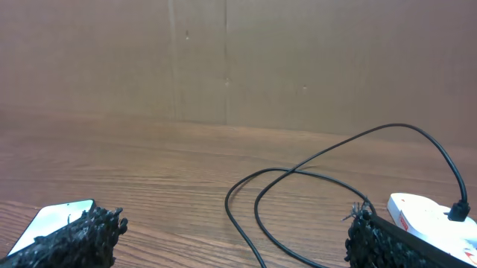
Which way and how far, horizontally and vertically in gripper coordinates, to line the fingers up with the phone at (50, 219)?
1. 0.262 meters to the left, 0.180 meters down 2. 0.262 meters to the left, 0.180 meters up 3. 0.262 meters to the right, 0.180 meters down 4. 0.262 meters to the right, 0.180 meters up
1
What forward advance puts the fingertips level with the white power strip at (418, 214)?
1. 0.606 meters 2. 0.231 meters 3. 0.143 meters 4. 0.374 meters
3
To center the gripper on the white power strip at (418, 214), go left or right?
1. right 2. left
1
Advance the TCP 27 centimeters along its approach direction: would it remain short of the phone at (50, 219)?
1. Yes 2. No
2
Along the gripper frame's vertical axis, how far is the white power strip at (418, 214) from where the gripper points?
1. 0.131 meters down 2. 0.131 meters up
1
